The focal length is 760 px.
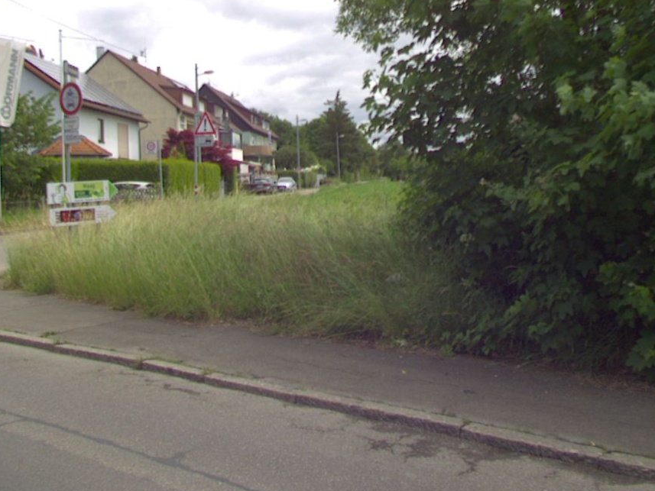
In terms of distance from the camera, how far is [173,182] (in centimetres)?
3845

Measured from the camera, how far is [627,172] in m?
5.75

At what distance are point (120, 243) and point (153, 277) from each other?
5.11 ft

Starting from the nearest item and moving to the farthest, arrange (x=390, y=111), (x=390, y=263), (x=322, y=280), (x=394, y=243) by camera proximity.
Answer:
(x=390, y=111) < (x=322, y=280) < (x=390, y=263) < (x=394, y=243)

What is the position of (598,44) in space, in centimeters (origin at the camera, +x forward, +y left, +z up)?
(569, -198, 144)

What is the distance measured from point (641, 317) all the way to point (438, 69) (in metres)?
2.63

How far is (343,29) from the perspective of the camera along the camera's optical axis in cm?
813

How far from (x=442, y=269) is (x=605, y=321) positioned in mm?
1958

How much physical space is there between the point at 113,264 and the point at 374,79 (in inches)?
192

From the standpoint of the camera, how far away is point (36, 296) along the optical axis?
11.1 meters

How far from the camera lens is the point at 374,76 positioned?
270 inches

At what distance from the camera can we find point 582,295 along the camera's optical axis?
19.9ft

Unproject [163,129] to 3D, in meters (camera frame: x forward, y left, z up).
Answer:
(56.94, 12.61, 8.61)

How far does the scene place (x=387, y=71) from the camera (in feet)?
22.3

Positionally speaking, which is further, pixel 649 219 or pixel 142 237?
pixel 142 237

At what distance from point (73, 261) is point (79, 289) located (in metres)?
0.53

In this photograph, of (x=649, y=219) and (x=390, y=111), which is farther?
(x=390, y=111)

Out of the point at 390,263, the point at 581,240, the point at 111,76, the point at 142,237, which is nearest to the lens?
the point at 581,240

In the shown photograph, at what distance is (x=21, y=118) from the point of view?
31.1m

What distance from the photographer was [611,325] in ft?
22.5

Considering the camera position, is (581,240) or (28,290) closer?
(581,240)

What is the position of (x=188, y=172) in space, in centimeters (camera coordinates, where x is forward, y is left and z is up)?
(4099, 764, 385)

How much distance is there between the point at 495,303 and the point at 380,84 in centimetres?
220
